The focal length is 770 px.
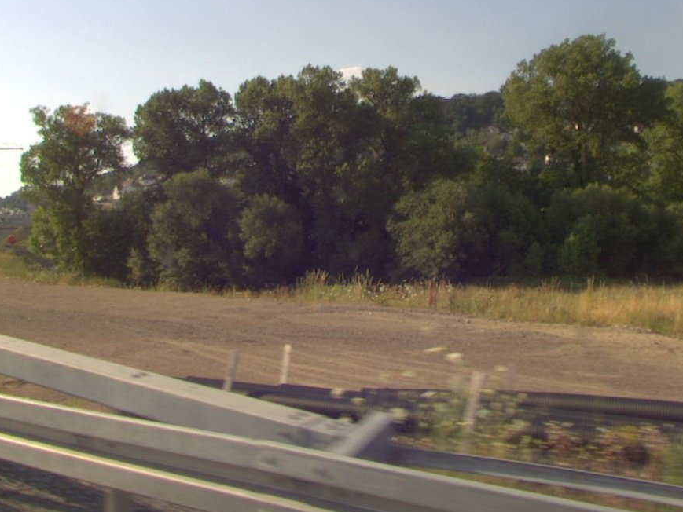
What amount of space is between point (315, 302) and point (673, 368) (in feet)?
38.1

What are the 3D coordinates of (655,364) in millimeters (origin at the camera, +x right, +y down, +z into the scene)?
(5274, 1767, 13716)

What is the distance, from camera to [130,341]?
1433 centimetres

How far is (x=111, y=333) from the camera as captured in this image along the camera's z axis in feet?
50.5

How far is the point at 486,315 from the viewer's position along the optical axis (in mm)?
20440

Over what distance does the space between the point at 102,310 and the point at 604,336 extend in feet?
38.5

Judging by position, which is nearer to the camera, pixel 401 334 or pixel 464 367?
pixel 464 367

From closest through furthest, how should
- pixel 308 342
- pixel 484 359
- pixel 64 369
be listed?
pixel 64 369 < pixel 484 359 < pixel 308 342

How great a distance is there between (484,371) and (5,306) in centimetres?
1323

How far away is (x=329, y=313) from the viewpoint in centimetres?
1947

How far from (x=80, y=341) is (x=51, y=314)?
162 inches

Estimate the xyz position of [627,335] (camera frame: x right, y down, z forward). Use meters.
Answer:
(6.09, 1.63, 17.29)

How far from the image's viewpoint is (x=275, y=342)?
577 inches

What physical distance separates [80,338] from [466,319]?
9409 mm

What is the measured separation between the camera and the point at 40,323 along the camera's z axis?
16358 millimetres

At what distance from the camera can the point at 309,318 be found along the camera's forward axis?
18.7 metres

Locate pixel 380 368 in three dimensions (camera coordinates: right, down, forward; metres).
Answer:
(0.58, 1.72, 12.43)

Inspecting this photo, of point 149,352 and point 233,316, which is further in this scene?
point 233,316

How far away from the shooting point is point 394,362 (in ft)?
42.8

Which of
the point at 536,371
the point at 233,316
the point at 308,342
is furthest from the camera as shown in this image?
the point at 233,316

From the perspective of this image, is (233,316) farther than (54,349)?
Yes

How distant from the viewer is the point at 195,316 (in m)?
18.5

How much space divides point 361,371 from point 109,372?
12.7ft
